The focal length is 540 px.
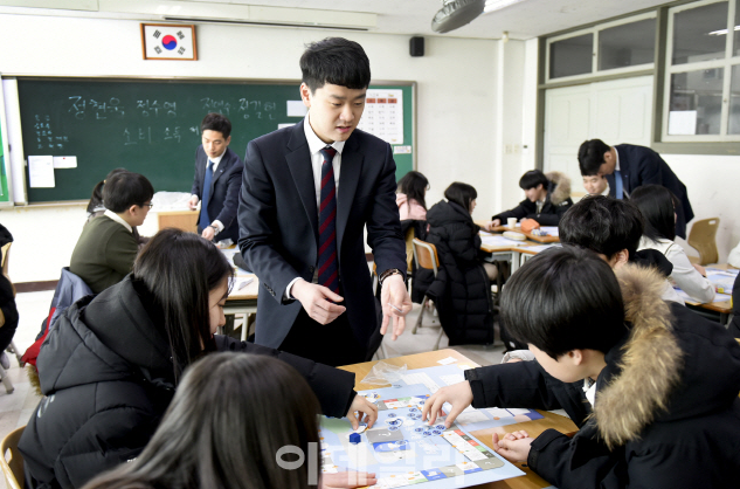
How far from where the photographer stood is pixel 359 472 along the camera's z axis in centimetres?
101

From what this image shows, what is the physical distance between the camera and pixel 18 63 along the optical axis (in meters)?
4.96

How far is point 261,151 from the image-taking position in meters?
1.56

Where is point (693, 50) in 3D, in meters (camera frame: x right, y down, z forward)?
(2.96, -1.77, 4.96)

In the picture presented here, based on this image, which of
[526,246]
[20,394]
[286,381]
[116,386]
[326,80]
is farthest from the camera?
[526,246]

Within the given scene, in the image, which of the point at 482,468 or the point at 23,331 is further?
the point at 23,331

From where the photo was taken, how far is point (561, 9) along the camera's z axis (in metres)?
5.38

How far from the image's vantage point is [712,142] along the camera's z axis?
4861 millimetres

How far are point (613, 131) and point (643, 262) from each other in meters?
4.46

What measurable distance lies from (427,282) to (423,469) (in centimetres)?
299

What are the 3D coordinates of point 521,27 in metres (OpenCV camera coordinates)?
(1.71, -2.44, 6.13)

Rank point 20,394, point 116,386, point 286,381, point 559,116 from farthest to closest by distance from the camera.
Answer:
point 559,116
point 20,394
point 116,386
point 286,381

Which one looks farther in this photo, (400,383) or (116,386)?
(400,383)

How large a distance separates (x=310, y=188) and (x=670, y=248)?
5.70ft

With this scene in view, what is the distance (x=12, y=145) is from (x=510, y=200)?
5566 mm

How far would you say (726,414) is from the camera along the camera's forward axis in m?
0.87

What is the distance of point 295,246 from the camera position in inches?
62.2

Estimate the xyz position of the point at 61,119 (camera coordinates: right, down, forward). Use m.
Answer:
(-2.93, -1.18, 5.14)

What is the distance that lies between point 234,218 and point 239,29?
2.82 metres

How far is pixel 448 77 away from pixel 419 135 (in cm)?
79

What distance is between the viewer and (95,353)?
98 cm

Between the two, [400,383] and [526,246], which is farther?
[526,246]

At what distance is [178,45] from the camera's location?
5403mm
